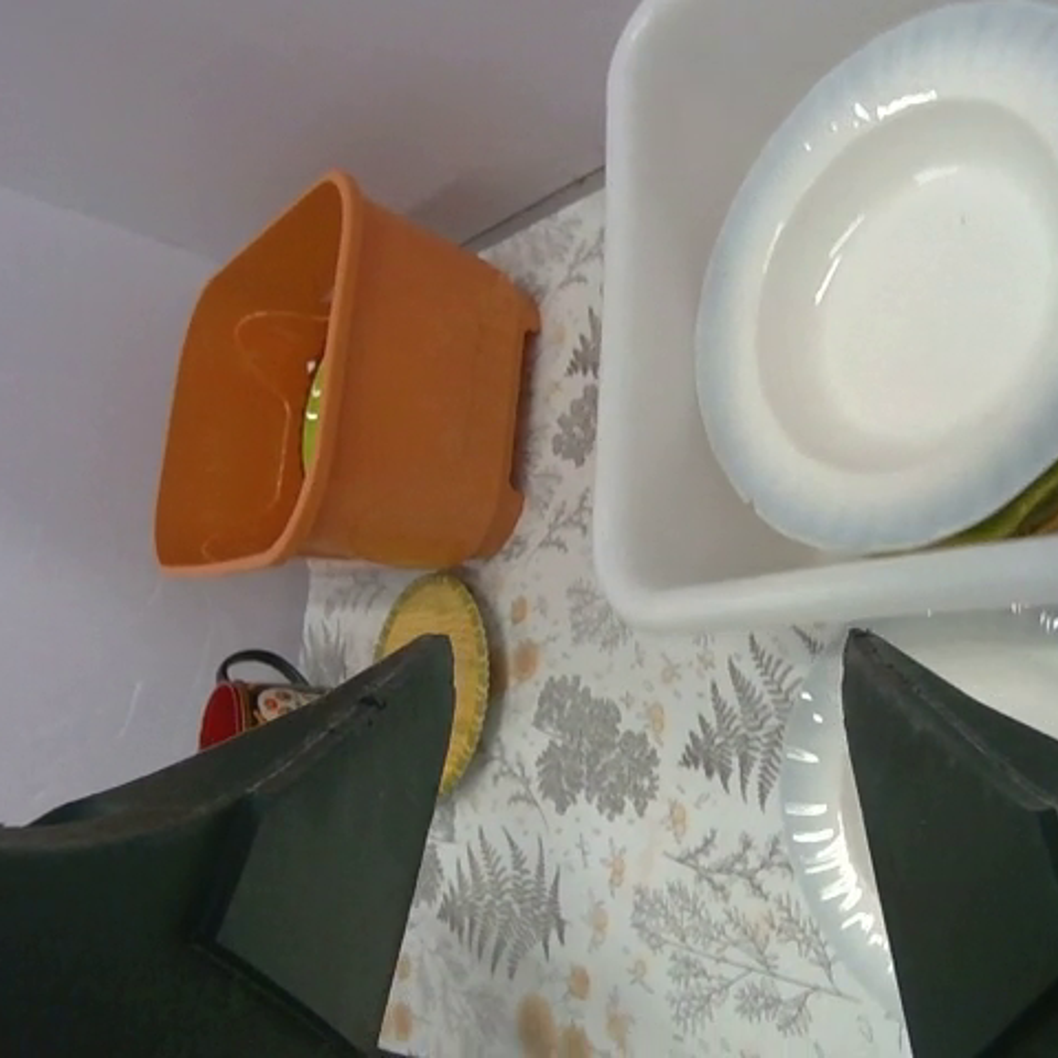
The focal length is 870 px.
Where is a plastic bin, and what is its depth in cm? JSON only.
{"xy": [413, 325], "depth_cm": 58.1}
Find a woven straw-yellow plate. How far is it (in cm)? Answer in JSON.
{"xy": [437, 605], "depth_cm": 69.5}
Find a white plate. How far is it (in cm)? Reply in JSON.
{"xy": [931, 274], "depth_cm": 34.9}
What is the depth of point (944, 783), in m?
0.098
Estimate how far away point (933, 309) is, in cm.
34.6
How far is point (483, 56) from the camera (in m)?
0.532
